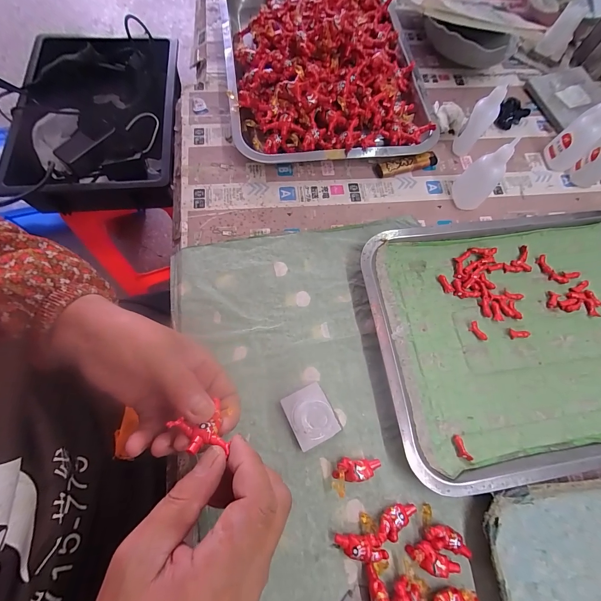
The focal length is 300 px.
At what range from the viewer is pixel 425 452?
283 mm

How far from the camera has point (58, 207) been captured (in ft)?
1.99

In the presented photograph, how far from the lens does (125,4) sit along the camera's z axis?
1605mm

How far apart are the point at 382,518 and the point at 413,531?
33 millimetres

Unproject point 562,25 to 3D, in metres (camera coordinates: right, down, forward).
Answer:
(0.365, -0.382, 0.426)

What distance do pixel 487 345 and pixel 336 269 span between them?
18.0 centimetres

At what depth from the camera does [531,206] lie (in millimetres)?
388

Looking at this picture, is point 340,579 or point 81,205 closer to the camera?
point 340,579

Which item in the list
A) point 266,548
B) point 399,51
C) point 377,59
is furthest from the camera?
point 399,51

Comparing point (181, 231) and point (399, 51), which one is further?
point (399, 51)

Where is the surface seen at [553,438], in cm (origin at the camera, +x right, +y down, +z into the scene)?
(24.7, 13.5, 29.5)

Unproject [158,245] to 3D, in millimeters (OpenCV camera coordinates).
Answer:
(-548, -212, 1165)

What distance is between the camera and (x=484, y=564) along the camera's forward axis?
10.18 inches

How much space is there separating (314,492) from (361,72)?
48.9cm

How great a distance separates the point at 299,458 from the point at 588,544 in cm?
26.5

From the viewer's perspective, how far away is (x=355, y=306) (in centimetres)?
33.1

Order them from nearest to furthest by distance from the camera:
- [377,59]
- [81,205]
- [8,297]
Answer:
[8,297], [377,59], [81,205]

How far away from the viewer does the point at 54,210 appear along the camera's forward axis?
612 millimetres

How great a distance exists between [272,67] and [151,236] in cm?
96.0

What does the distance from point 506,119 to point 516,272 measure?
225 millimetres

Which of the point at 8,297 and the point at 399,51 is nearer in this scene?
the point at 8,297

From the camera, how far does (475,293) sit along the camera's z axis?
1.114 ft

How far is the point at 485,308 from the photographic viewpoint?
0.34m
